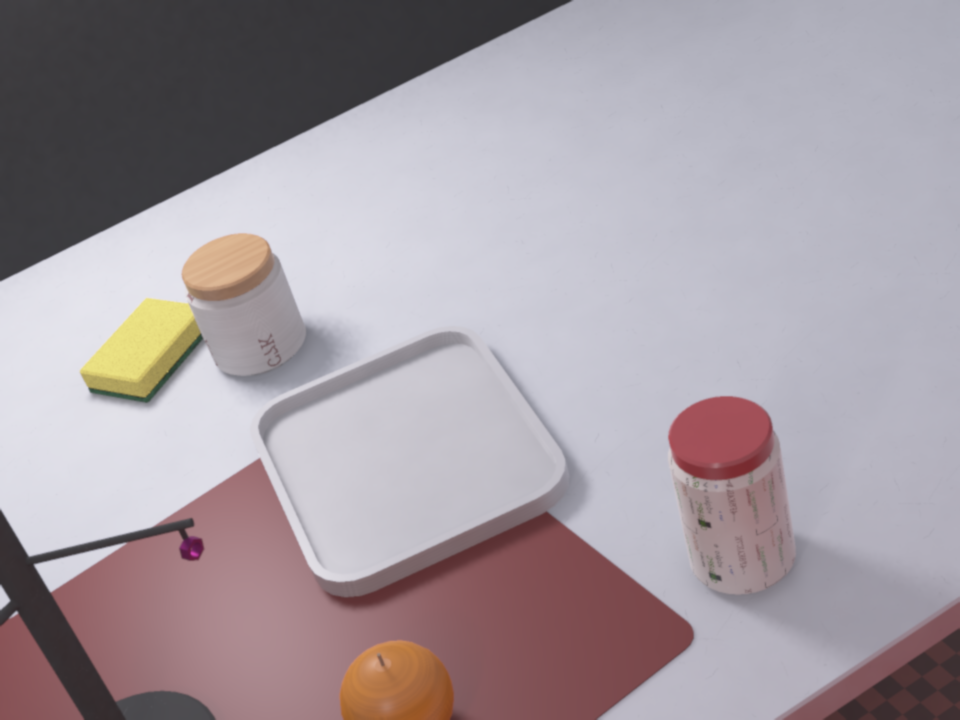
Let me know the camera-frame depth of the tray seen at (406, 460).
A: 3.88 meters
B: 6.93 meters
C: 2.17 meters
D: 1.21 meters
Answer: D
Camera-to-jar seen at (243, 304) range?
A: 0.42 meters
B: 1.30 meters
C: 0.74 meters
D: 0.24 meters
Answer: B
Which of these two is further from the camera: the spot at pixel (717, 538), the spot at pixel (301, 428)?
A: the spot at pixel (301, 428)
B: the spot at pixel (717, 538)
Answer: A
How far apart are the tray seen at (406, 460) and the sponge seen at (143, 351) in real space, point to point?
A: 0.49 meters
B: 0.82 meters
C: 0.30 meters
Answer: C
